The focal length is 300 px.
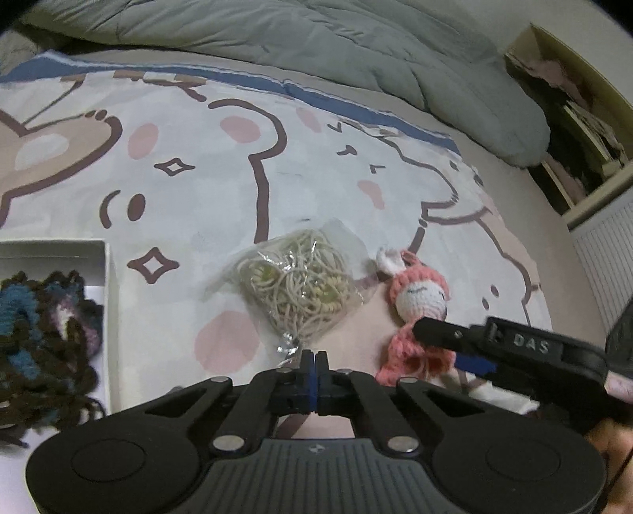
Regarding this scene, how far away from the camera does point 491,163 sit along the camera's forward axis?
0.685 m

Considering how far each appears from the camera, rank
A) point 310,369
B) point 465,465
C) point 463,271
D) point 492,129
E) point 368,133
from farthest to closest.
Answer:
point 492,129
point 368,133
point 463,271
point 310,369
point 465,465

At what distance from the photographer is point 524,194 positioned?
716 millimetres

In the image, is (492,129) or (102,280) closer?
(102,280)

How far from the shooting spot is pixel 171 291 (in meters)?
0.181

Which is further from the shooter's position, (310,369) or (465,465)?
(310,369)

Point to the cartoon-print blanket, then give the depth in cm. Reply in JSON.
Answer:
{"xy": [237, 178], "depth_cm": 24.7}

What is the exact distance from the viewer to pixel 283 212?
0.256m

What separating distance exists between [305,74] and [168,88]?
305 millimetres

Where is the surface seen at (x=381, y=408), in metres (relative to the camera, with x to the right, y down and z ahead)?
(0.018, 0.034, 0.077)

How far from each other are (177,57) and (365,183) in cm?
37.2

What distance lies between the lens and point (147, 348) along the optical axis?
15.8 centimetres

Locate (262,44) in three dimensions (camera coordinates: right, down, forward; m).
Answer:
(-0.095, -0.436, 0.386)

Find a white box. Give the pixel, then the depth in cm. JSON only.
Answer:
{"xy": [107, 276], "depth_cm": 12.4}

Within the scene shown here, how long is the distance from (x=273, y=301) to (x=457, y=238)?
0.976 feet

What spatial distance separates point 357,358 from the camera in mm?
224

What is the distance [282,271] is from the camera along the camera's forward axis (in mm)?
186

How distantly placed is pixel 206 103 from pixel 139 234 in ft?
0.606

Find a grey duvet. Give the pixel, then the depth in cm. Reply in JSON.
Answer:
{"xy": [276, 47], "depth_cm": 40.0}

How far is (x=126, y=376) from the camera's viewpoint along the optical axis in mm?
145
